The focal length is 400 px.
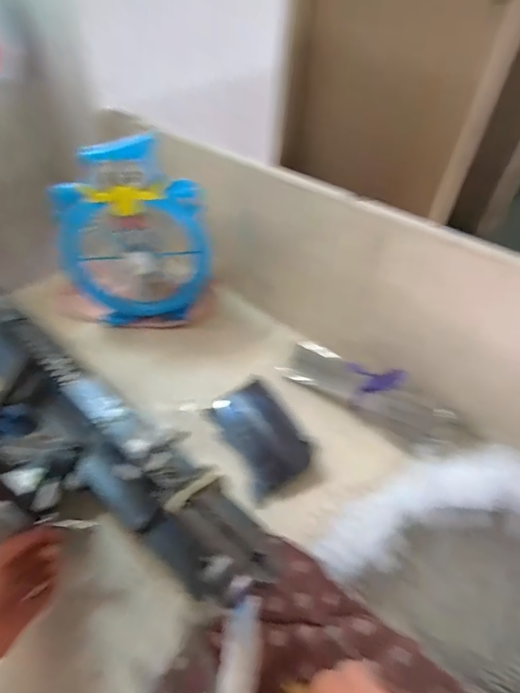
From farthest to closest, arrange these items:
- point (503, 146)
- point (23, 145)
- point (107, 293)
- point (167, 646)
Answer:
point (503, 146), point (23, 145), point (107, 293), point (167, 646)

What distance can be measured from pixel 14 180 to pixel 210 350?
56.0 cm

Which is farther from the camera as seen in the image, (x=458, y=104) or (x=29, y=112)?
(x=458, y=104)

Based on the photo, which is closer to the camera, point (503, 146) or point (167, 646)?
point (167, 646)

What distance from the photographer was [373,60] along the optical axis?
1.01m

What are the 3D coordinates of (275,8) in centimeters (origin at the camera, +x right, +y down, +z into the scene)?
(3.8, -84.2, 98.6)

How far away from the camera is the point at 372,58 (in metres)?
1.00

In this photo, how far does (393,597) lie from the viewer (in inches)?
16.31

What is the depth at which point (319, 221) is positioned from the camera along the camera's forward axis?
0.65m

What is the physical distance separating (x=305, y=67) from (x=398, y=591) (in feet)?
5.08

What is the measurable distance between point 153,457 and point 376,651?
27.3 cm

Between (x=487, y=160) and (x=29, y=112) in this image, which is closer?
(x=29, y=112)

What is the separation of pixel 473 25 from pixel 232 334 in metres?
0.94

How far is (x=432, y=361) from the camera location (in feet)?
1.95

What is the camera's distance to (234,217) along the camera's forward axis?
25.96 inches

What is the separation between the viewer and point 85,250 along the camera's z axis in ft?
2.21

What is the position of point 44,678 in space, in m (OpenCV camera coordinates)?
(-0.215, 0.331, 0.394)

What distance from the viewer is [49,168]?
91.7 cm

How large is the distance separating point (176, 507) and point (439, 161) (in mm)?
1174

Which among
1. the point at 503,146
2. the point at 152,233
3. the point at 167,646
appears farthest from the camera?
the point at 503,146

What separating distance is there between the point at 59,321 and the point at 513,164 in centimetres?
226.6

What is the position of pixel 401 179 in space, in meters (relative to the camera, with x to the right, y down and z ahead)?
(0.418, -0.494, 1.169)

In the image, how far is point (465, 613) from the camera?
0.41 meters
